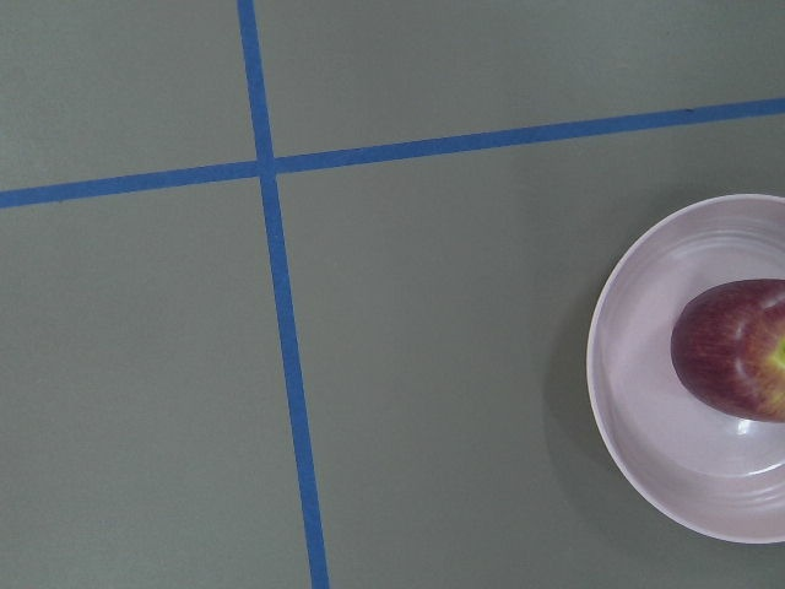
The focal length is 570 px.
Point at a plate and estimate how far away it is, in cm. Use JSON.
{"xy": [638, 406], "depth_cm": 34.2}
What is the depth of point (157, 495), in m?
0.335
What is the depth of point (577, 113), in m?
0.356
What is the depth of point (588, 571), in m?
0.344
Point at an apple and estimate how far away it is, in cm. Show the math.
Pixel: (735, 350)
Endpoints: (727, 284), (727, 414)
Size in pixels = 414 - 284 = 130 px
Real size ≈ 7.0 cm
Distance = focal length * real size / size in pixels = 570 * 7.0 / 130 = 30.7 cm
